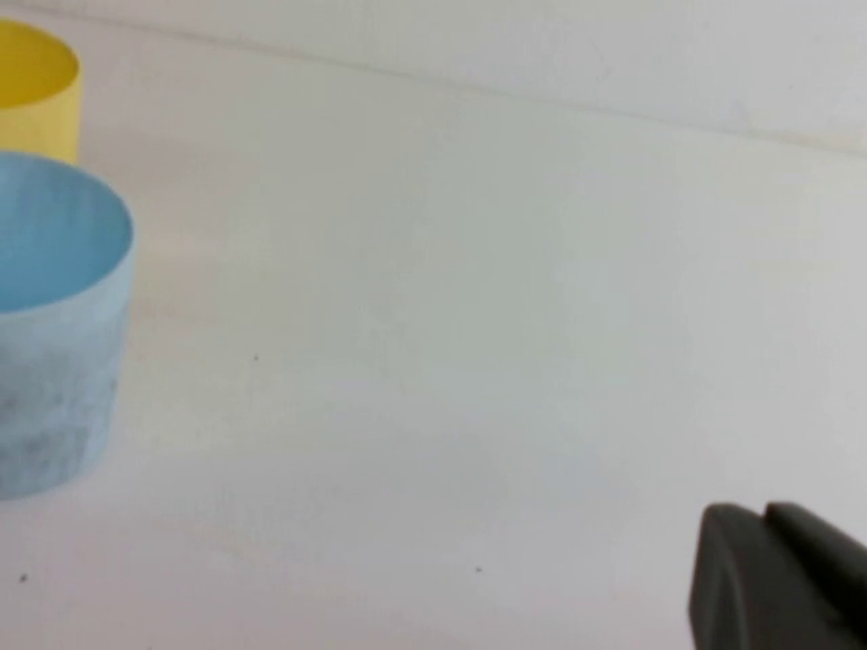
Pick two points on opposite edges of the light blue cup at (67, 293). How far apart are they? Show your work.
Real size ≈ 9.9 cm
Edge pixels: (67, 164), (67, 481)
Size in the image = 481 - 164 = 317 px
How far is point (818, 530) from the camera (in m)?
0.105
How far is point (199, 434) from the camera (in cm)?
29.7
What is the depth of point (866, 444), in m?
0.389
